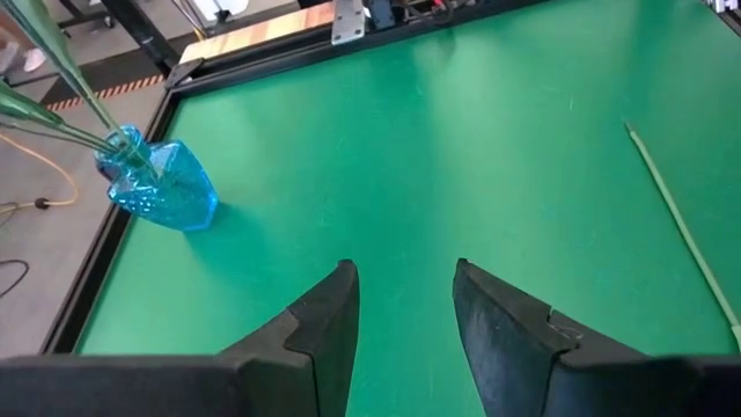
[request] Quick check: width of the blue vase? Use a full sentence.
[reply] The width of the blue vase is 8.3 cm.
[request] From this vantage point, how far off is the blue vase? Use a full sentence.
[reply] Measured from the camera, the blue vase is 36.7 cm away.
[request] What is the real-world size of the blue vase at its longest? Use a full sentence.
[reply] The object referred to as the blue vase is roughly 12.5 cm long.
